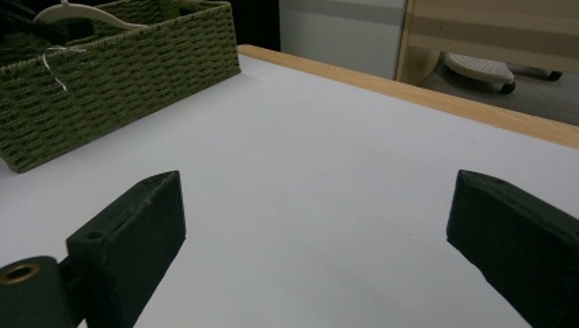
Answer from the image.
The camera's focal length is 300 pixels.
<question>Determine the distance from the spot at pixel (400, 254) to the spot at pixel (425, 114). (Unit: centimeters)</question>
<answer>Roughly 23.6 cm.</answer>
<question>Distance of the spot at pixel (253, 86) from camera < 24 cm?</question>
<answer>No.</answer>
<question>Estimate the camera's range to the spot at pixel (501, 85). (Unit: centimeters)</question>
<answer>Roughly 168.5 cm.</answer>
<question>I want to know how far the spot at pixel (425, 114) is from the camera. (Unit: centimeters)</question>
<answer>Roughly 40.8 cm.</answer>
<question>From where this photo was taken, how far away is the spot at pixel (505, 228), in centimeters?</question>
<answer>Roughly 7.6 cm.</answer>
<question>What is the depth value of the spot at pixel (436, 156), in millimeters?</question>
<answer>Roughly 339 mm.</answer>
